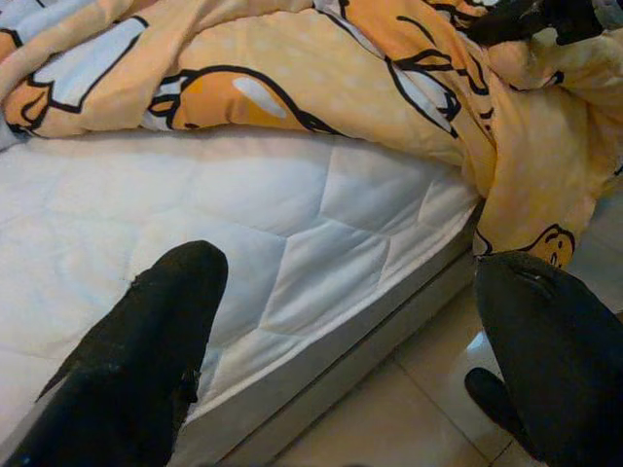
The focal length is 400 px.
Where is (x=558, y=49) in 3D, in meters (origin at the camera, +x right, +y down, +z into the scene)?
(0.200, -0.153, 0.327)

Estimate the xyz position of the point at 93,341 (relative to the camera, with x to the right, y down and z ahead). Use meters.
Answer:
(-0.035, 0.017, 0.062)

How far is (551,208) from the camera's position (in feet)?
1.388

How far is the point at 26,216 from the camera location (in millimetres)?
331

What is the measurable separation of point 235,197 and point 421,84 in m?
0.183

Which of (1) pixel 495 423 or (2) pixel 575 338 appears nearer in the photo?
(2) pixel 575 338

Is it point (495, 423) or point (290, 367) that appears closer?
point (290, 367)

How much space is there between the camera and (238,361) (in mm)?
351

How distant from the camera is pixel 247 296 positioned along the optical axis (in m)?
0.334

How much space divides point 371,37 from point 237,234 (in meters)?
0.207

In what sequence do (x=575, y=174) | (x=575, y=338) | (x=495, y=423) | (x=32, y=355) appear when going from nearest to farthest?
(x=575, y=338)
(x=32, y=355)
(x=575, y=174)
(x=495, y=423)

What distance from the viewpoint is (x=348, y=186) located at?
34.8 cm

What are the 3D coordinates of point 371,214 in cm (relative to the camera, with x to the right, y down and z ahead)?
(5.1, -1.8, 36.5)

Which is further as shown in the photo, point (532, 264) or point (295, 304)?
point (295, 304)

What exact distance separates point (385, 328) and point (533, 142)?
0.357m

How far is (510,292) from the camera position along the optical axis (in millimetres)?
84

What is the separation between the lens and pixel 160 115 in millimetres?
330

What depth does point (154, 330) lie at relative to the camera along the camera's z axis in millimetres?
65

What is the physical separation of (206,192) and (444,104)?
8.40 inches

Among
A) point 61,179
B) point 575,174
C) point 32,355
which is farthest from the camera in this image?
point 575,174

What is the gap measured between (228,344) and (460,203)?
27.2cm

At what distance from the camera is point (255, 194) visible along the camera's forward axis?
1.082ft

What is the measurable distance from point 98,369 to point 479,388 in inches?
34.45
